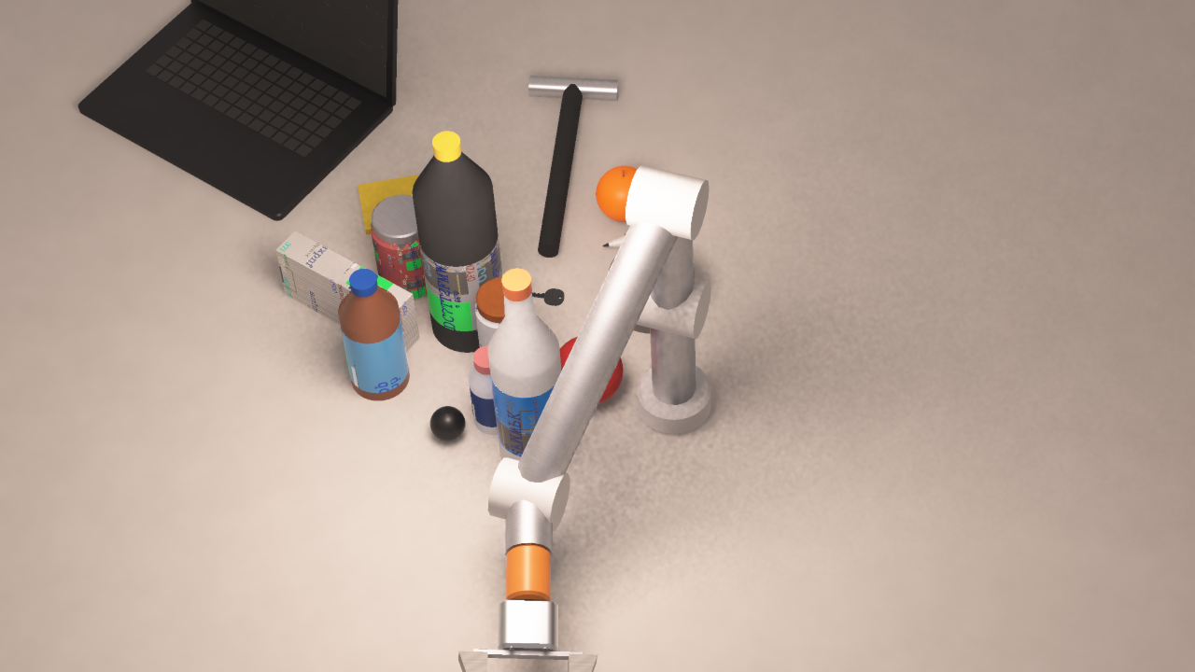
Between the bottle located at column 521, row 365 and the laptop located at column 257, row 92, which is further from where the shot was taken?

The laptop.

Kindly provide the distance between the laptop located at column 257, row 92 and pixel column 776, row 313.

Approximately 0.73 m.

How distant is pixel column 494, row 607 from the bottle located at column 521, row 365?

Approximately 0.27 m.

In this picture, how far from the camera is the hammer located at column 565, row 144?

Approximately 3.04 m.

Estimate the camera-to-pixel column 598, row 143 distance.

Approximately 3.07 m.

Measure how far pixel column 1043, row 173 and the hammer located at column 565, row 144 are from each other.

Approximately 0.58 m.

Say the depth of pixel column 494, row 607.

Approximately 2.67 m.

